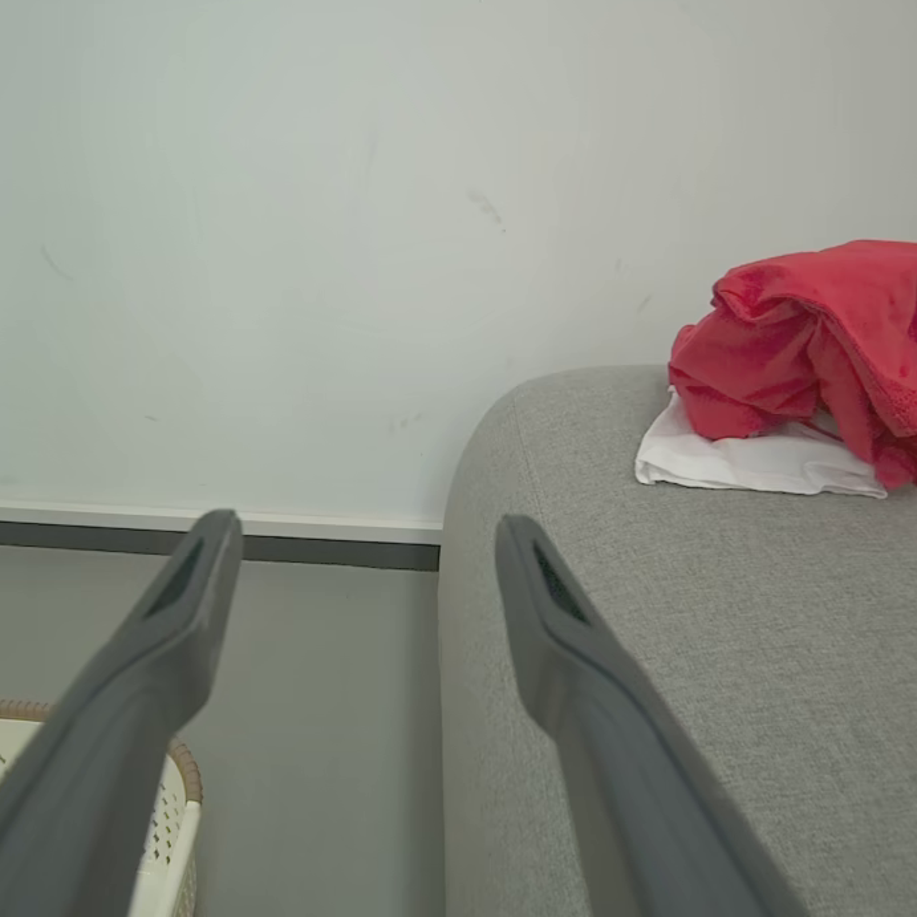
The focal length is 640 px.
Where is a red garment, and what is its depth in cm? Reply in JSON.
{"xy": [857, 345], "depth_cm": 27.3}
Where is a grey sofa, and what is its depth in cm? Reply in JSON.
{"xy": [857, 678], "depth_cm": 23.3}
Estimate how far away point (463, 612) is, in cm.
40.2
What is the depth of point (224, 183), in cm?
59.0
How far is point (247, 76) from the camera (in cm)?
54.1
